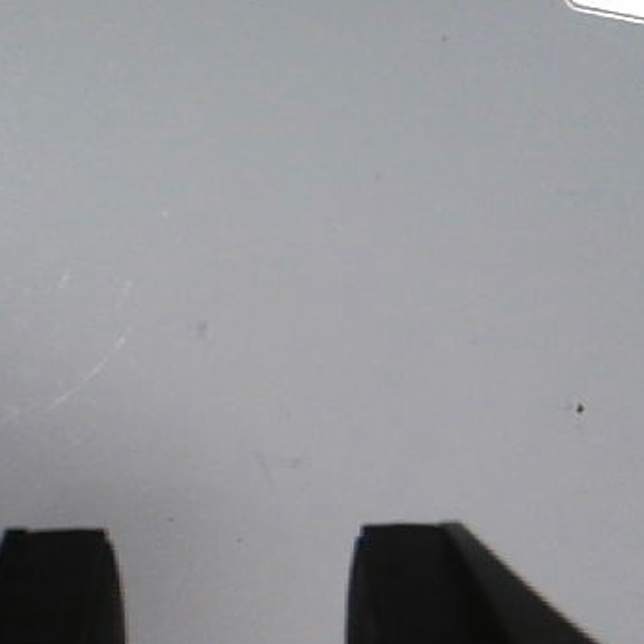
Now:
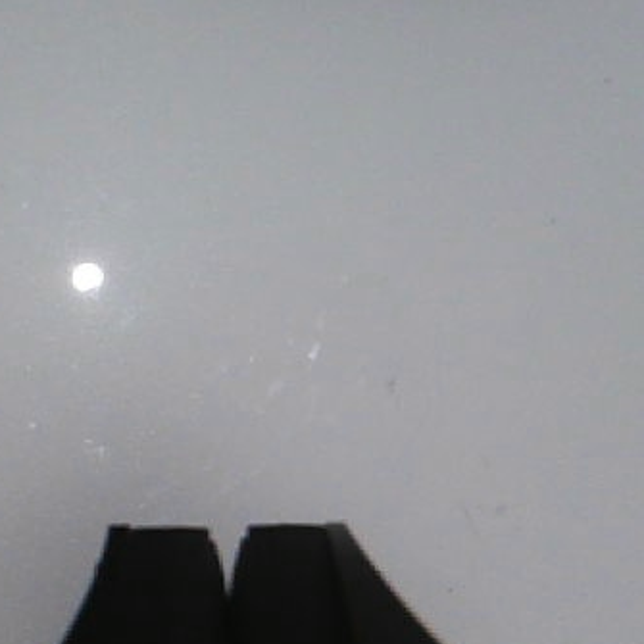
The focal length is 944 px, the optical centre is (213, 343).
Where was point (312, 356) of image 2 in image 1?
[124, 293]
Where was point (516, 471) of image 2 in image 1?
[315, 426]
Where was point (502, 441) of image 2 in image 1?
[306, 395]
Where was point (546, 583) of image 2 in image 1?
[333, 538]
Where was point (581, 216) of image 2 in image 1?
[405, 176]
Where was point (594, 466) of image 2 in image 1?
[390, 425]
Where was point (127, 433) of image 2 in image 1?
out of view
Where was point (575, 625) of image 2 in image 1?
hidden
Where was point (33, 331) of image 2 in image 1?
out of view
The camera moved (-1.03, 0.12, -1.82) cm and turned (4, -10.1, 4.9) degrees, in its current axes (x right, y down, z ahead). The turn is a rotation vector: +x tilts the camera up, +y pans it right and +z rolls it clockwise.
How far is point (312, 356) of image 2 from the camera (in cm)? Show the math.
Match in image 1: (124, 293)
Lens distortion: small
Without the rotation = (124, 293) rotated by (-4, 10.1, -4.9) degrees = (290, 360)
Disparity in x = 290 - 312 = -22 px
Pixels from centre = 290 - 213 = 77 px
Depth = (focal length * move right - pixels from centre * move ahead) / disparity = (944 * (-1.03) - 77 * (-1.82)) / (-22) = (-972.32 - (-140.14)) / (-22) = -832.18 / (-22) = 37.8 cm
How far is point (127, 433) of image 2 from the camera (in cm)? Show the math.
Match in image 1: out of view, so can't triangulate
Estimated depth ~ 37.4 cm
